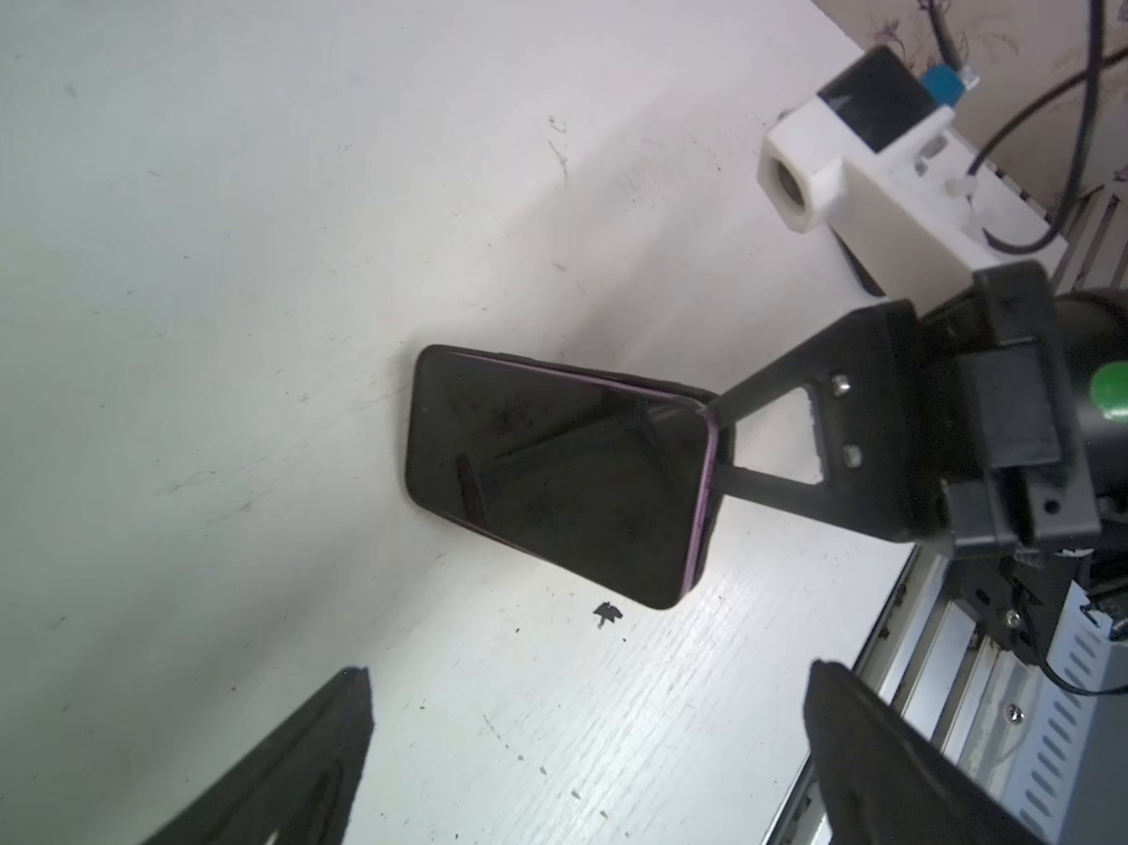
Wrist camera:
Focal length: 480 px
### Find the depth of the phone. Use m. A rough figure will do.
0.19 m

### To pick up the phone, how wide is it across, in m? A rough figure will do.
0.07 m

